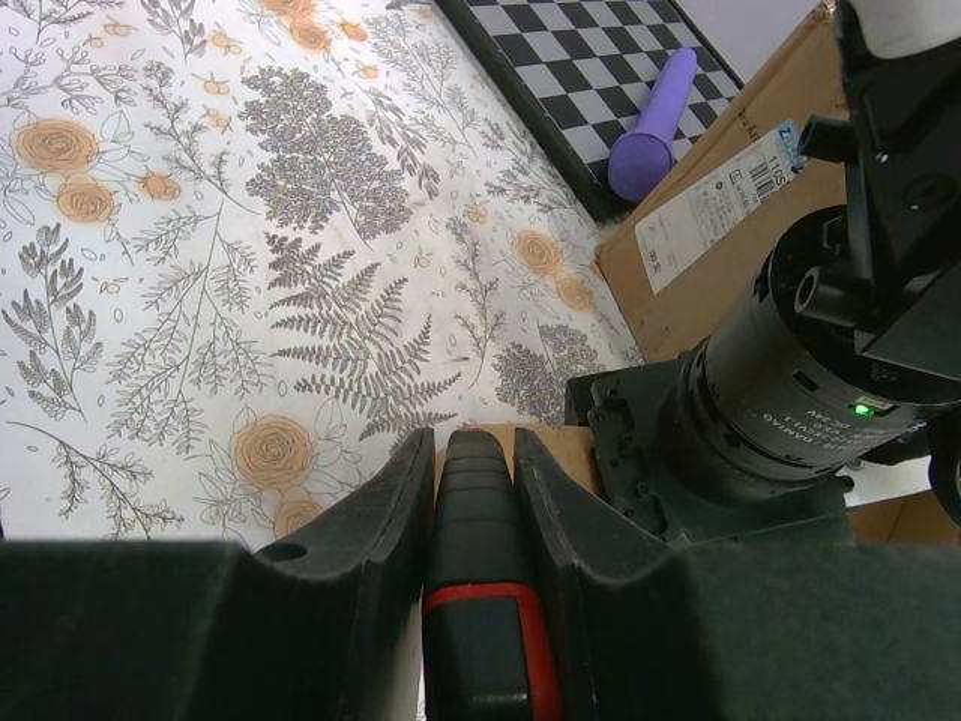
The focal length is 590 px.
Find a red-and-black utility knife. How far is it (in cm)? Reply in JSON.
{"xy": [488, 660], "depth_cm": 7.6}
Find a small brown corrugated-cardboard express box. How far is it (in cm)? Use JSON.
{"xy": [796, 89], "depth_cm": 29.7}
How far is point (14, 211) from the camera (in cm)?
30.4
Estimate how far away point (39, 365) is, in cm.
27.8
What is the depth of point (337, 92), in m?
0.430
